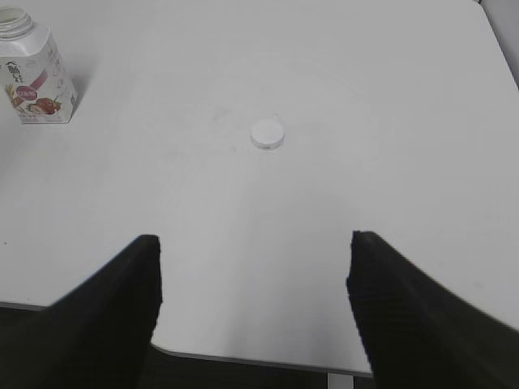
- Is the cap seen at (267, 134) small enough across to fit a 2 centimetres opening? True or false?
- False.
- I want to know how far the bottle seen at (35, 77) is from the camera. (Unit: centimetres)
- ~40.0 centimetres.
